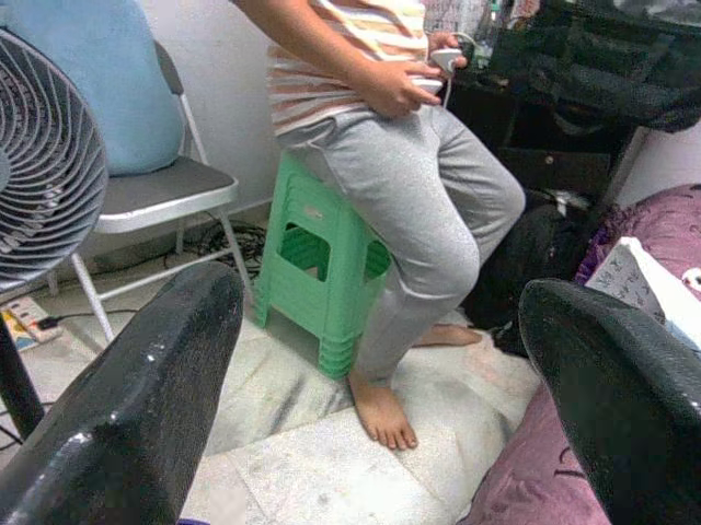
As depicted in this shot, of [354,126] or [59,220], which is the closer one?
[59,220]

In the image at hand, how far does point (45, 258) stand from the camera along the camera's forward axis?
18.68 inches

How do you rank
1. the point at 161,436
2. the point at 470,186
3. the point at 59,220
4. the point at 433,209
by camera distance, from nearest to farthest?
the point at 161,436, the point at 59,220, the point at 433,209, the point at 470,186

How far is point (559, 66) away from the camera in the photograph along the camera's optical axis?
3.573 ft

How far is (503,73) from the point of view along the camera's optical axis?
47.46 inches

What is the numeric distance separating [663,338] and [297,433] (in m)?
0.975

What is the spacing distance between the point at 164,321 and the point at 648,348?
0.075 metres

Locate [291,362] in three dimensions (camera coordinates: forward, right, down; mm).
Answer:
(1127, -153, 251)

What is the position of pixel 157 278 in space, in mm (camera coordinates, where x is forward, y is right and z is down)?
(1088, -477, 37)

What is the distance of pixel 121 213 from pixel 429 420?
2.664 ft

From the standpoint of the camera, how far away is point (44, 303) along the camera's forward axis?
1.163 meters

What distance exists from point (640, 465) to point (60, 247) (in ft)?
1.821

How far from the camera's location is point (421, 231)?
769 millimetres

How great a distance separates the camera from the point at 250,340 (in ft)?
3.833

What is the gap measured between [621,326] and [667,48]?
1.196 meters

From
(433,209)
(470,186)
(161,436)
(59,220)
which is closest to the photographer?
(161,436)

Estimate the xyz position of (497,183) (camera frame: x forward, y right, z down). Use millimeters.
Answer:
(992, 324, -179)

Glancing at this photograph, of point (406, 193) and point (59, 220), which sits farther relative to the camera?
point (406, 193)

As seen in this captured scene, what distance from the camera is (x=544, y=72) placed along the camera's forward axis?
3.666ft

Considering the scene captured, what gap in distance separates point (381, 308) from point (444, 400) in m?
0.372

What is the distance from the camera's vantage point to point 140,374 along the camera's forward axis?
61mm

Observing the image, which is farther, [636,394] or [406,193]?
[406,193]

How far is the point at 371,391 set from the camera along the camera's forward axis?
1.017m
